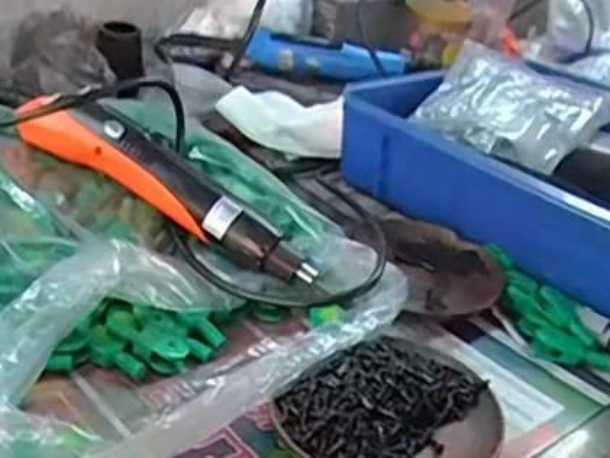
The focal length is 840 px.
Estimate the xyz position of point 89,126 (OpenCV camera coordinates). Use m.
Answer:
(-0.136, -0.065, 0.532)

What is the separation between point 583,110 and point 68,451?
1.773 ft

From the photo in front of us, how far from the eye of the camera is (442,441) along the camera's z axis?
0.41m

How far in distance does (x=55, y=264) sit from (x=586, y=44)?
1076 millimetres

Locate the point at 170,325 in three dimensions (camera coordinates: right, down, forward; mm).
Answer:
(-75, 54, 466)

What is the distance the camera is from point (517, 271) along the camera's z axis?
22.51 inches

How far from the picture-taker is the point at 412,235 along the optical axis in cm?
60.0

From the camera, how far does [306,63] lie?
2.816 ft

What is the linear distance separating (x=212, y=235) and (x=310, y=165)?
232mm

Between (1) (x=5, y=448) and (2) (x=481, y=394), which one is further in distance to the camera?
(2) (x=481, y=394)

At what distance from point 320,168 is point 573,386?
313 mm

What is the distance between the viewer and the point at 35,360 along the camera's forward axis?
0.39 metres

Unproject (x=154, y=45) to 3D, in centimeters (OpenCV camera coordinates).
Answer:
(-15.1, -18.3, 84.0)

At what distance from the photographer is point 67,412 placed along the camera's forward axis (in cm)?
41.0

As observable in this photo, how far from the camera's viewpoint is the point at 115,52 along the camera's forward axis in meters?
0.79

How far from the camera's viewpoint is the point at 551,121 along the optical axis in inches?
27.36

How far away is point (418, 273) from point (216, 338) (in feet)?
0.53

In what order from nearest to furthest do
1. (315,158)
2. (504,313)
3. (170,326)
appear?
(170,326), (504,313), (315,158)

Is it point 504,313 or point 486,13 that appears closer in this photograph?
point 504,313

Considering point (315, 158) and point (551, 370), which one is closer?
point (551, 370)

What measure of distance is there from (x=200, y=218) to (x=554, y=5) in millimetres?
968

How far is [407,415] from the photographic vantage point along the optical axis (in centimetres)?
41.1

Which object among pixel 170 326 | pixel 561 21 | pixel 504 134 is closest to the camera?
pixel 170 326
